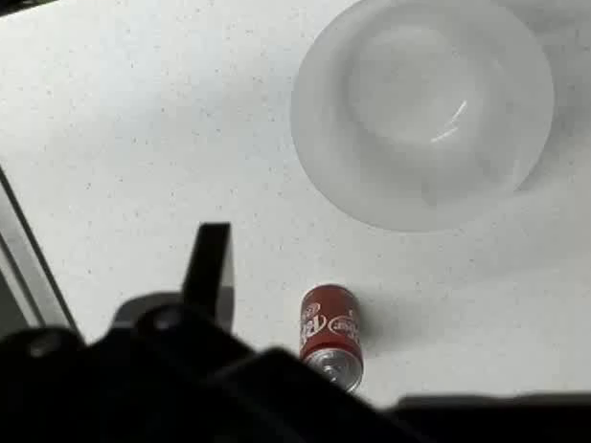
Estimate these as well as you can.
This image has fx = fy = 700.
Of the can located at (330, 319) and pixel (494, 15), which sits deeper in the scene?
The can located at (330, 319).

Is the distance from the camera to pixel (222, 34) smaller than the distance from the camera to pixel (368, 395)? (Y/N)
Y.

For this image, determine the depth of pixel (224, 200). In inches, please.
~26in.

Where along the depth axis is pixel (420, 33), counting from the camera, in inches?
~23in.

